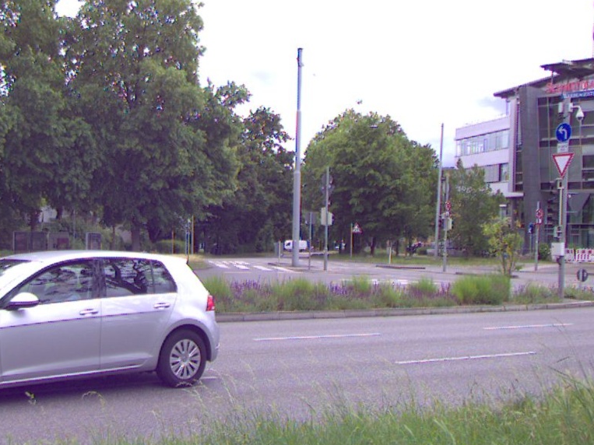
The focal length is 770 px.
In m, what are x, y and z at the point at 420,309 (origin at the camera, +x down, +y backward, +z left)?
(2.08, -20.08, -2.93)

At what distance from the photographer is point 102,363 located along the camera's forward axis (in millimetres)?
7504

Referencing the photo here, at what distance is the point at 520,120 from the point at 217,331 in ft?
223

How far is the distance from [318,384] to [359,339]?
4488 millimetres

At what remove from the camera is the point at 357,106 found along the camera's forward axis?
7912 centimetres

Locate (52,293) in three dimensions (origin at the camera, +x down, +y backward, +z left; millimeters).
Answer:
(675, -7258, 2397)

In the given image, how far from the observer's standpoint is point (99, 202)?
38.3 m

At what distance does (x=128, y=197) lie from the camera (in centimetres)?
3453

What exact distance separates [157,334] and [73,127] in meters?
25.7

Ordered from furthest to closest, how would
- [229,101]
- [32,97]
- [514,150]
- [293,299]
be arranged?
[514,150], [229,101], [32,97], [293,299]

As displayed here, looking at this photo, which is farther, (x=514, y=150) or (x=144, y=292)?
(x=514, y=150)

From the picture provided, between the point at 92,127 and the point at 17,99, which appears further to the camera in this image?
the point at 92,127

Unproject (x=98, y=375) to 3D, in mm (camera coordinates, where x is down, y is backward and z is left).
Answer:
(1647, -8283, 2199)

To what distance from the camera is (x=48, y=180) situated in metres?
32.3

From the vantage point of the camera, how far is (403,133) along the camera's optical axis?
74.5 metres

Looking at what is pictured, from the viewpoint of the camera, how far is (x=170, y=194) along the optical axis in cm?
3518

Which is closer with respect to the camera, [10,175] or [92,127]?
[10,175]

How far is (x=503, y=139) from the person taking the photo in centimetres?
7736

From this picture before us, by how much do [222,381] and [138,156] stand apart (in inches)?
1043

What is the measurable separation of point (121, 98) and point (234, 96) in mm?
5414

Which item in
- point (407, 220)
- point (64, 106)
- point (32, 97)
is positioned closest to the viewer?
point (32, 97)

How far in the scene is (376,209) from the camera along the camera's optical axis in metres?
65.0

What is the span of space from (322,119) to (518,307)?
59458 millimetres
